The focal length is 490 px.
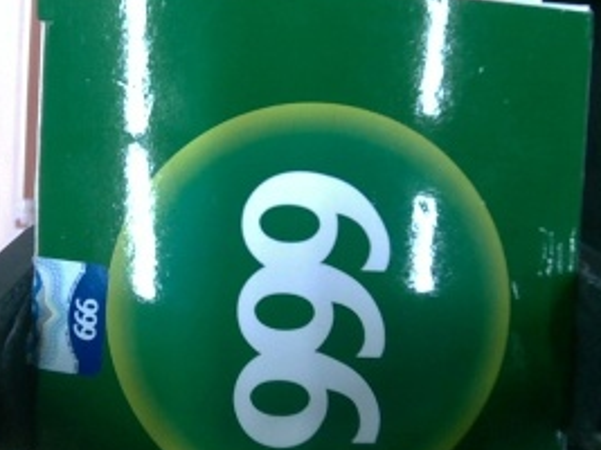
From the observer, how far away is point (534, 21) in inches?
2.80

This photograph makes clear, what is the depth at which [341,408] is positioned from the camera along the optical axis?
0.239 feet

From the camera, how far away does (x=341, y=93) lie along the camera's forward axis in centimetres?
6.8

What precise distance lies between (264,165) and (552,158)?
41 millimetres

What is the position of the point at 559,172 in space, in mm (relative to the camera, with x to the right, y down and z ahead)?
(36, -8, 74)

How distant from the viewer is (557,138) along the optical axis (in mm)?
74

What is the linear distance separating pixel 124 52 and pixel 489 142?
0.052 m

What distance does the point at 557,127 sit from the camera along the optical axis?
73mm

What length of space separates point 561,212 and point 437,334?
0.025 meters

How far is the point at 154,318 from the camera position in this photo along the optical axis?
0.224 feet

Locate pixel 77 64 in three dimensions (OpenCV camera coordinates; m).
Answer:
(-0.031, -0.022, 0.064)

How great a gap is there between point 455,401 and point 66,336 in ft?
0.188

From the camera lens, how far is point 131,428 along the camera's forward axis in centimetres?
7.0

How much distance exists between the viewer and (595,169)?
31.5 centimetres

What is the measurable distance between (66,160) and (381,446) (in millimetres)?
61

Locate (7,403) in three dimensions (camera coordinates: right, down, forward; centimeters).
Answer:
(-4.0, 2.5, 6.3)

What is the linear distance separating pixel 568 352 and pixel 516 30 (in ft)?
0.153

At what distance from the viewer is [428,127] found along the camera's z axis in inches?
2.78
